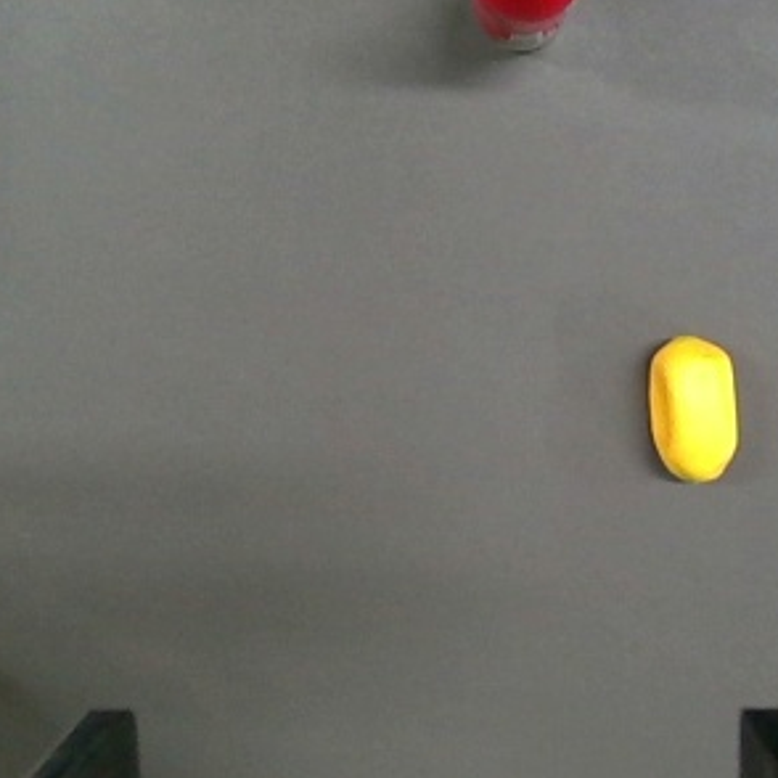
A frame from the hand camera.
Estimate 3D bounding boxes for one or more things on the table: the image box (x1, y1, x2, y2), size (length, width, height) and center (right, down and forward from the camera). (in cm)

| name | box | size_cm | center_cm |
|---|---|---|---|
| yellow block | [648, 336, 738, 482] | [7.7, 4.2, 4.3] | [16.9, 1.1, 56.1] |

